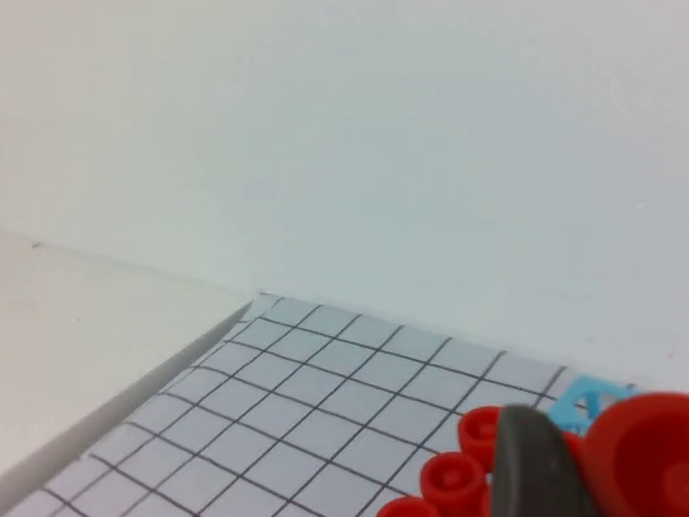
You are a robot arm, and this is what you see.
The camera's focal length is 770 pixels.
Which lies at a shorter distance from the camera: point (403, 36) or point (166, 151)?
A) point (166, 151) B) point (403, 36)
B)
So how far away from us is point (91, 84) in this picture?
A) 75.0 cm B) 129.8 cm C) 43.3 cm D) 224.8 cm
A)
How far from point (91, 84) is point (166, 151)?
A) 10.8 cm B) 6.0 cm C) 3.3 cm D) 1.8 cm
A)
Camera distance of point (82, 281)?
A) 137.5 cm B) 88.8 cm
B)
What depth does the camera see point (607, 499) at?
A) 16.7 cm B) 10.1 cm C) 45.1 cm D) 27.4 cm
B)
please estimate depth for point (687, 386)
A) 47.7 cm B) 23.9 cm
A)
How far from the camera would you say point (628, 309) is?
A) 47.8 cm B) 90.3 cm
A)
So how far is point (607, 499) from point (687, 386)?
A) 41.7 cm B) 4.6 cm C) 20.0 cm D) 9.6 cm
A)
